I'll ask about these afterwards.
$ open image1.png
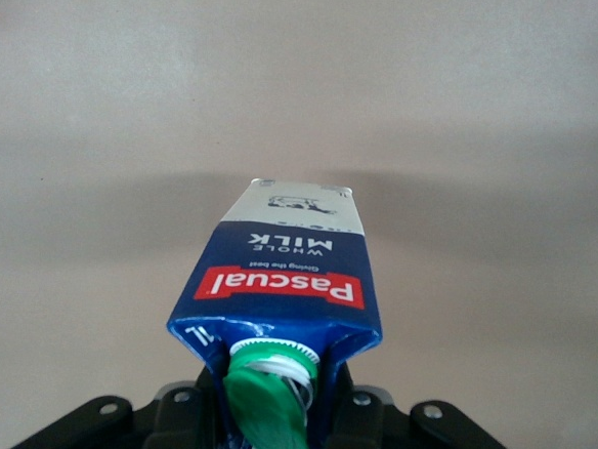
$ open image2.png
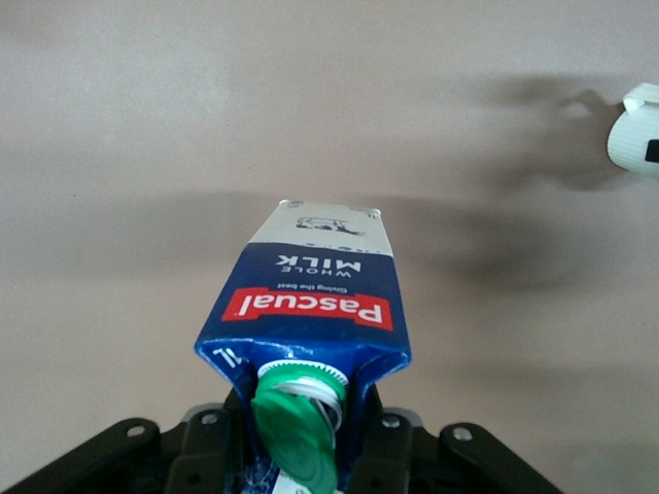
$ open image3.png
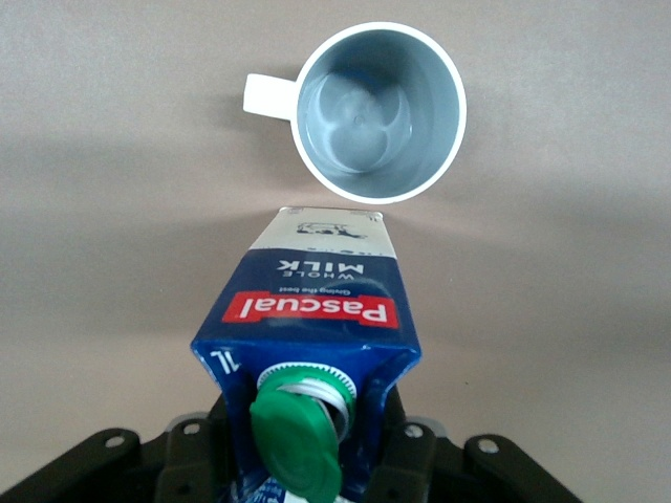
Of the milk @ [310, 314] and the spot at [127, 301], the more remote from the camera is the spot at [127, 301].
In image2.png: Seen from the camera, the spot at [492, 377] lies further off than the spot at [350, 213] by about 305 mm.
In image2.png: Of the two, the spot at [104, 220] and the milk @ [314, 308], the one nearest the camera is the milk @ [314, 308].
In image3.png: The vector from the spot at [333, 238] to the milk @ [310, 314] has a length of 82 mm.
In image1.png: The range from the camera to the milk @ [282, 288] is 132 mm.
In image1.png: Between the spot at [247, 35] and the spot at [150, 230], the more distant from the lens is the spot at [150, 230].
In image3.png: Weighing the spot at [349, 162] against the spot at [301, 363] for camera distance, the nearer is the spot at [301, 363].
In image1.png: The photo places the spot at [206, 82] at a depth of 436 mm.
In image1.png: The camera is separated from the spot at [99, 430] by 100 mm.
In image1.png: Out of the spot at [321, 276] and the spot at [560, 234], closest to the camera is the spot at [321, 276].
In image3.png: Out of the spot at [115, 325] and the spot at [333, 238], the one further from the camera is the spot at [115, 325].
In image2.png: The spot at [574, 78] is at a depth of 438 mm.
